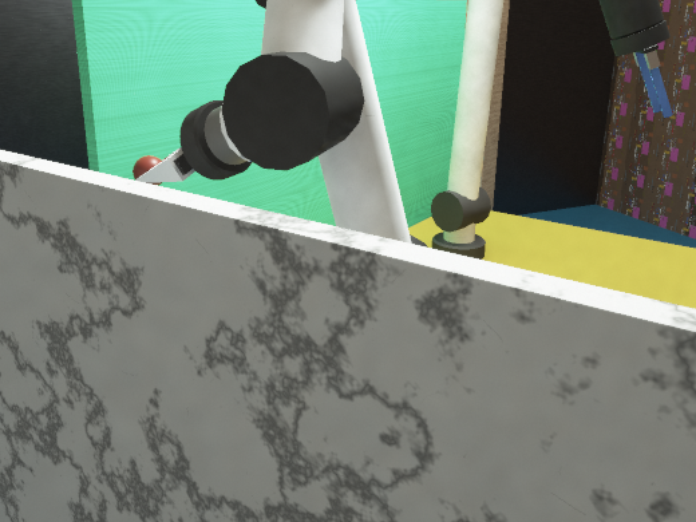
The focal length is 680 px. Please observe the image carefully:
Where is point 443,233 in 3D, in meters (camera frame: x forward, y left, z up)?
(1.370, -0.192, 0.057)

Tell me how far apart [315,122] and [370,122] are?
0.134 m

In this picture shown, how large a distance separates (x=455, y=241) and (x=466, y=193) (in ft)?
0.328

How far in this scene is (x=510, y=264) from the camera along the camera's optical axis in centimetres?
133.2

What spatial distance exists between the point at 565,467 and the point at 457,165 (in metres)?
1.050

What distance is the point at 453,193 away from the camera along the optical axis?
4.247 feet

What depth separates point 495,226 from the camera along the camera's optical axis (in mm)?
1551

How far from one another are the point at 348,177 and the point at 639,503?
49.1 cm

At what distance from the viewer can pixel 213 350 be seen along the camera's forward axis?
380mm

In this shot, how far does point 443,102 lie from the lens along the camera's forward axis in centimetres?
156.8

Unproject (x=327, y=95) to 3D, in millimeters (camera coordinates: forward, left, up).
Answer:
(569, 18, 141)

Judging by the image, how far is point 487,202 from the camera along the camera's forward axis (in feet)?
4.374

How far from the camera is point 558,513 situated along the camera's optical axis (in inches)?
11.12

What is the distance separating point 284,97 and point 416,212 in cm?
102.0

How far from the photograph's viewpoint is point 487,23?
117.1 centimetres

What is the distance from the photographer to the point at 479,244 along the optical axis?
4.376 feet

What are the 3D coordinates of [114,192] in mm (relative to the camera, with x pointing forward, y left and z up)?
(392, 137, 41)

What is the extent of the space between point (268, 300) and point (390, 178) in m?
0.402
